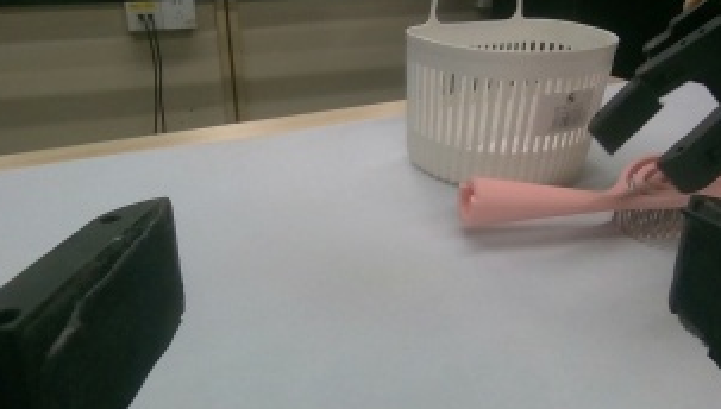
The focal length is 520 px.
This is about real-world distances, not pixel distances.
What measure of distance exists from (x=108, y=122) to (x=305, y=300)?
1.34 metres

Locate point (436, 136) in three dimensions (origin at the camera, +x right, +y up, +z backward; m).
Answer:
(0.054, 0.048, -0.365)

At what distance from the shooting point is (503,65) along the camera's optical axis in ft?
1.04

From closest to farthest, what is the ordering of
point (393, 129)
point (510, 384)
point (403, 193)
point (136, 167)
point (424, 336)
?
1. point (510, 384)
2. point (424, 336)
3. point (403, 193)
4. point (136, 167)
5. point (393, 129)

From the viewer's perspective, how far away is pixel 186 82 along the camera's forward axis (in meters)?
1.45

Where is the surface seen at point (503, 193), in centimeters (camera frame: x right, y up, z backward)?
(8.2, 0.6, -29.4)

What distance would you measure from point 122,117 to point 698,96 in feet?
4.37

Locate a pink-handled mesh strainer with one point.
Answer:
(548, 203)

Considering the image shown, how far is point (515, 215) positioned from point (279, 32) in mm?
1354

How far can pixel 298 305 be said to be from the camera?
0.846 ft

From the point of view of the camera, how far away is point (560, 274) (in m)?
0.28

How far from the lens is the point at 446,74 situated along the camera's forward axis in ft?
1.10

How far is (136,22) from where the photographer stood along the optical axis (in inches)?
51.32

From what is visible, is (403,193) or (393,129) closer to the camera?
(403,193)

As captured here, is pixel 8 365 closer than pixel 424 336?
Yes

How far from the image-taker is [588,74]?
0.33m

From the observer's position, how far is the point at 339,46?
62.94 inches

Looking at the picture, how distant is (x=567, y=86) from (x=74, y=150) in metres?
0.43

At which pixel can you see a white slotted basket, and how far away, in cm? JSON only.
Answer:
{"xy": [508, 101], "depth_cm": 32.9}
